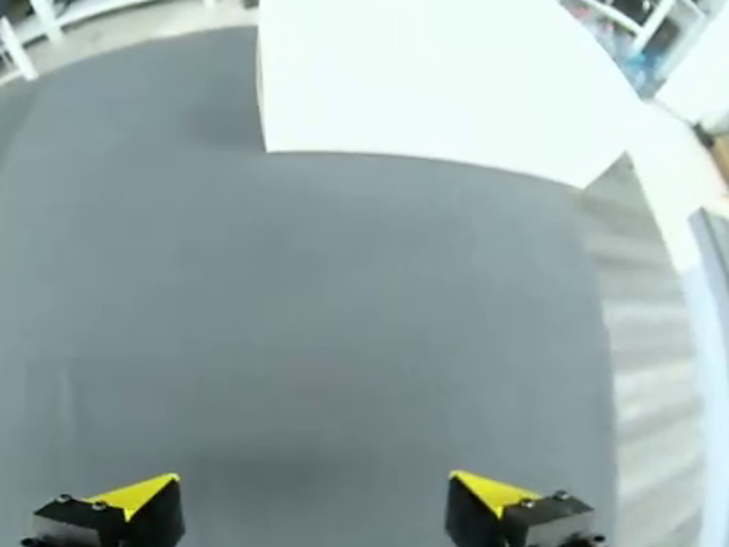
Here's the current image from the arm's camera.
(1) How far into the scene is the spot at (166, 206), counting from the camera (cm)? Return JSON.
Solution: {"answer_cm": 30.1}
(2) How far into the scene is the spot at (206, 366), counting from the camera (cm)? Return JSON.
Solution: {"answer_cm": 25.0}
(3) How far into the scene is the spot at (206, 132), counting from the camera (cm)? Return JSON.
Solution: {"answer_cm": 34.4}
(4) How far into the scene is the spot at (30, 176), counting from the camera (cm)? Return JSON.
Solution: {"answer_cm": 29.6}
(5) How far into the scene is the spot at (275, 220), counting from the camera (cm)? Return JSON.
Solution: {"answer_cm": 31.1}
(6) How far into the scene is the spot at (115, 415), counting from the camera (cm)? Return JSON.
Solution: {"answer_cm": 22.0}
